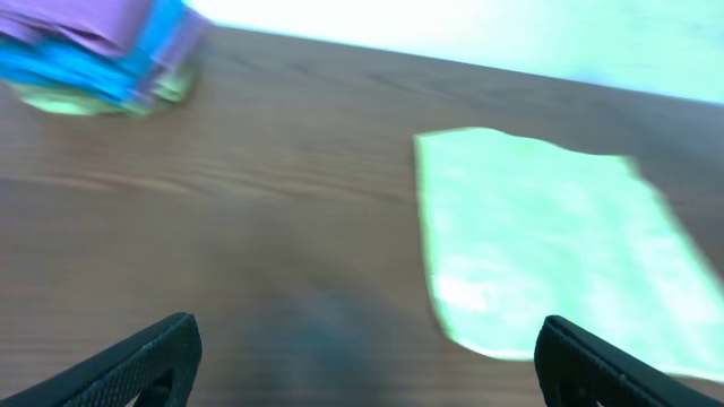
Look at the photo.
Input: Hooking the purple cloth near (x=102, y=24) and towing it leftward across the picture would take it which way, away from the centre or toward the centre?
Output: away from the centre
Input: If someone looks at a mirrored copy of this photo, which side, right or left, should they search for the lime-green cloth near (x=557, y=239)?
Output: left
